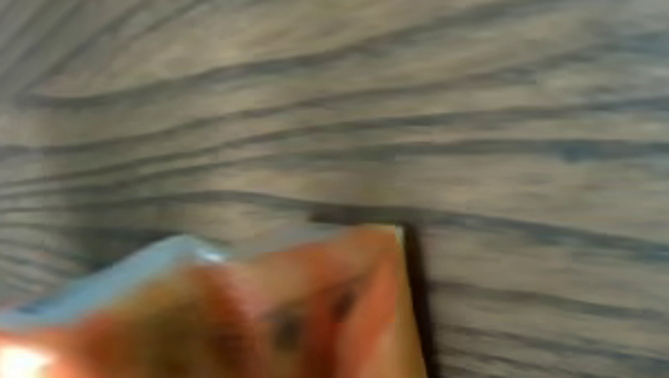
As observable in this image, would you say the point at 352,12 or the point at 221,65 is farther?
the point at 221,65

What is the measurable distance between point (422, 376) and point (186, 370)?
3.4 centimetres

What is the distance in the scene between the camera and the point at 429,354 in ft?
0.325

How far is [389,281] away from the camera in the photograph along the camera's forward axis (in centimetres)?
9.5

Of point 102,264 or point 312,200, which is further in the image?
point 102,264

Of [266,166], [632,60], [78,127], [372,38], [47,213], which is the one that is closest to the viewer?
[632,60]

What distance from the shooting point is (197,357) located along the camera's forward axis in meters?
0.082

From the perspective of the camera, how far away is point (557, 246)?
0.261 feet

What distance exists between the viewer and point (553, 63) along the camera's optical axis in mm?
76

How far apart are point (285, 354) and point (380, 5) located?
0.151 feet

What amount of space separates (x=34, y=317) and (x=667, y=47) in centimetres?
7.2

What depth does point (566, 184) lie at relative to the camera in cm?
7.7

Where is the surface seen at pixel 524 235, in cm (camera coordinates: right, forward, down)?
(2.2, 8.3, 0.5)

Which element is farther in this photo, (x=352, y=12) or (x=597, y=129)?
(x=352, y=12)

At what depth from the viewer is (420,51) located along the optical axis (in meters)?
0.090

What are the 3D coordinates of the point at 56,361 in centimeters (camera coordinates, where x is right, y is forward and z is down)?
(-2.9, 7.6, 1.8)

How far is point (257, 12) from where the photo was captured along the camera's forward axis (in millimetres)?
114

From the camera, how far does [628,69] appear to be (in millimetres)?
70

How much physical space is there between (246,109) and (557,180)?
6.0 cm

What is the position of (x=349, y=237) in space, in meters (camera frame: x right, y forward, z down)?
(0.002, 0.097, 0.007)

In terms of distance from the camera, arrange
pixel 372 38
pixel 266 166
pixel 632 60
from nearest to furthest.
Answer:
pixel 632 60, pixel 372 38, pixel 266 166

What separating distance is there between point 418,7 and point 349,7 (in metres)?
0.013

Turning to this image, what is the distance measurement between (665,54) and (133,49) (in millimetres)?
110
